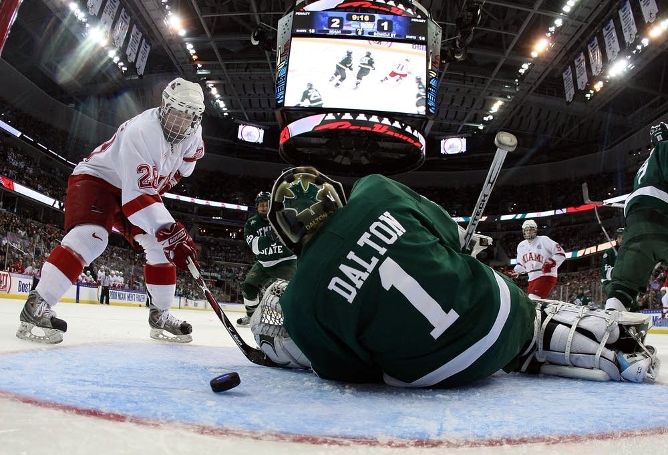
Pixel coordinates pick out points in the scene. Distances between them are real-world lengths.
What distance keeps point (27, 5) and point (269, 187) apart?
46.5 ft

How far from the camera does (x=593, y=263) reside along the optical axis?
20.5m

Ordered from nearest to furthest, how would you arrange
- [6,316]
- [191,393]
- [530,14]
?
[191,393]
[6,316]
[530,14]

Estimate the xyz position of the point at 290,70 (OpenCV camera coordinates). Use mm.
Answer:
(-946, -3393, 10414)

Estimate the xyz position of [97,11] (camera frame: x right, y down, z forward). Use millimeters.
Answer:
(-5548, -5069, 11320)

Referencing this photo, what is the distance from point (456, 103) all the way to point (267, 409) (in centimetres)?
1952

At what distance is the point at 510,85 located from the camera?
1769 centimetres

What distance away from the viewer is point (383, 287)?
48.3 inches

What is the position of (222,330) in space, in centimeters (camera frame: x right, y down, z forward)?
(-101, 93, 434)

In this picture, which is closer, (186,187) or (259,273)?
(259,273)

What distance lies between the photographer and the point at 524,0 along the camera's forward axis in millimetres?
13578

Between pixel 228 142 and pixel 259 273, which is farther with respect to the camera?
pixel 228 142

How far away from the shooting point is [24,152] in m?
18.1

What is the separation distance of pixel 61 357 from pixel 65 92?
68.9 feet

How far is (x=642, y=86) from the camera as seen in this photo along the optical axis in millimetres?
17172

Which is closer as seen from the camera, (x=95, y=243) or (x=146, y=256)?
(x=95, y=243)

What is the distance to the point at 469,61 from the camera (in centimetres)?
1689

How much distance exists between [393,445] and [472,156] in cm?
2565

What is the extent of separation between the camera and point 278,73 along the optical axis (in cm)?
1076

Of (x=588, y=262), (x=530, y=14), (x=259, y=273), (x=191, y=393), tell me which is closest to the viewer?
(x=191, y=393)

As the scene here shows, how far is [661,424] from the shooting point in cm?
94

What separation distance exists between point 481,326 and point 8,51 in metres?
19.1

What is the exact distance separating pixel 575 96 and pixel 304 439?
759 inches
